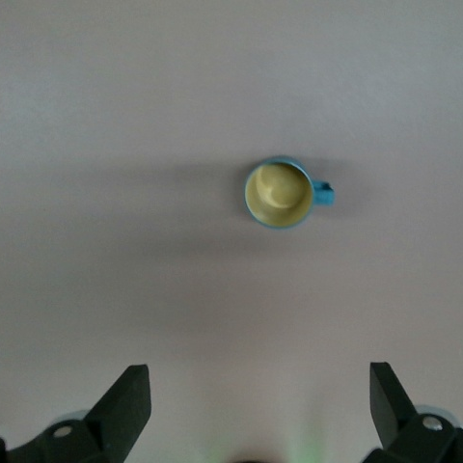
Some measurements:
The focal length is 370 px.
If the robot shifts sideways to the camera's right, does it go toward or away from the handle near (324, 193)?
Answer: toward
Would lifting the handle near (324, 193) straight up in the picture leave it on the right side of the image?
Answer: yes
